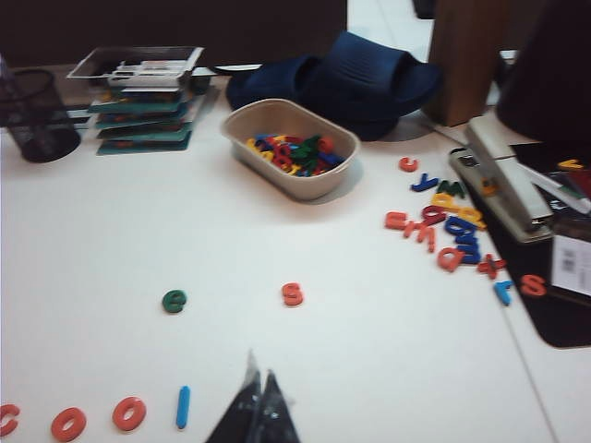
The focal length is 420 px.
Query: I'm wondering whether the stapler is less wide than 9 cm. Write 1 for yes and 0 for no.
Result: 1
Query: How long is the stapler? Measure in cm. Tell me briefly.
Result: Maybe 14.8 cm.
Query: The stapler — depth? Measure in cm. Tell me briefly.
Result: 47.7 cm or so.
